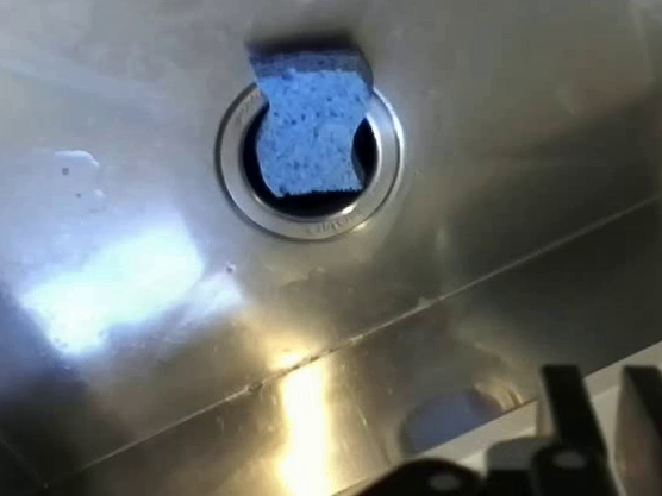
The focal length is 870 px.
Looking through the camera, the drain located at [388, 151] is about 0.57 metres away.
Looking through the camera, the blue sponge located at [311, 132] is about 0.55 metres away.
Looking through the camera, the sink located at [507, 74] is about 0.56 metres away.
